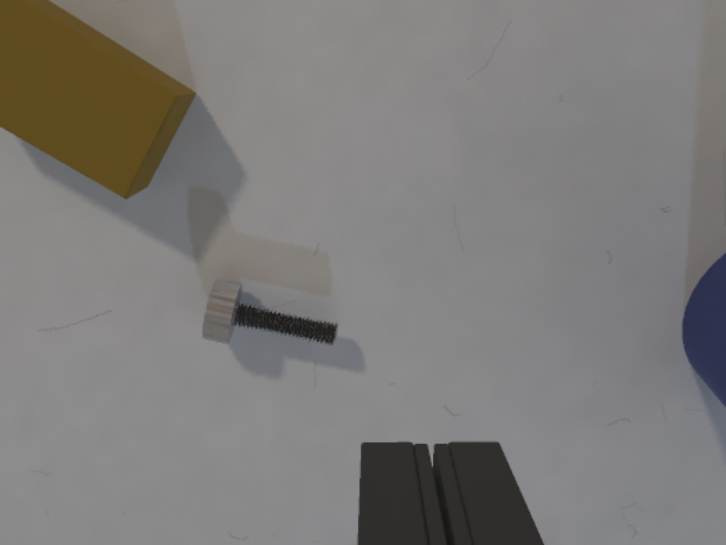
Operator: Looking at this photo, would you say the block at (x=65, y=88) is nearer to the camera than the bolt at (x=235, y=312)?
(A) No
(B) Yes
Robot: (B)
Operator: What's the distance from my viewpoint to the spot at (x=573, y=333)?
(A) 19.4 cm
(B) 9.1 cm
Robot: (A)
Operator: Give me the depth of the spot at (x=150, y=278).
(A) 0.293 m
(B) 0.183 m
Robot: (B)
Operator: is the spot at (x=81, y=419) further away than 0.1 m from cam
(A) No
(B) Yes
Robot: (B)
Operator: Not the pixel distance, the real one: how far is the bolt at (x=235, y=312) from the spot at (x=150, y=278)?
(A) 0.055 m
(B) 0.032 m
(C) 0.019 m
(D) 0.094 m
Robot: (B)
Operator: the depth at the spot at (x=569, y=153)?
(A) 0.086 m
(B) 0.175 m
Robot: (B)
